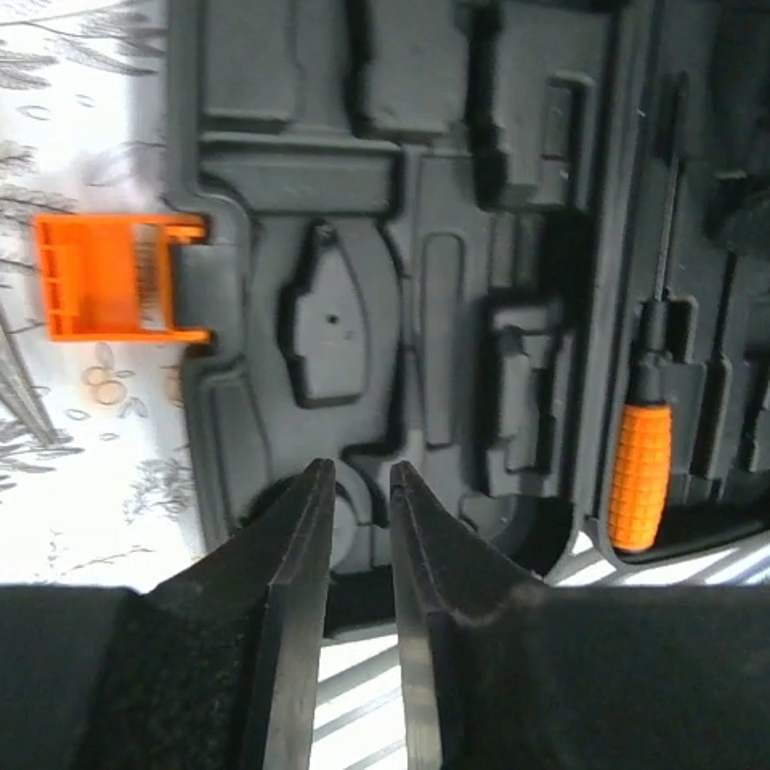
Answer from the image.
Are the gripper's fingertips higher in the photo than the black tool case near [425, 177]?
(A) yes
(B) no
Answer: B
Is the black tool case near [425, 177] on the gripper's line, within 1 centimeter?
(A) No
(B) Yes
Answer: A
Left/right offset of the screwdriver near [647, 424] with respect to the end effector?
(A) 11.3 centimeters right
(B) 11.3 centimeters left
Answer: A
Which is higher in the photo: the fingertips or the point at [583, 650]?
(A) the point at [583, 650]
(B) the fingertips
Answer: B
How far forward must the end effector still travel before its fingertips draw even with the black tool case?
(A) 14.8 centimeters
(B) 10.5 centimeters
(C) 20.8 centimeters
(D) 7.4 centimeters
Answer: B
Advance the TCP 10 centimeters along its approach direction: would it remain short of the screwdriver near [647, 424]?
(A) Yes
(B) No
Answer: B
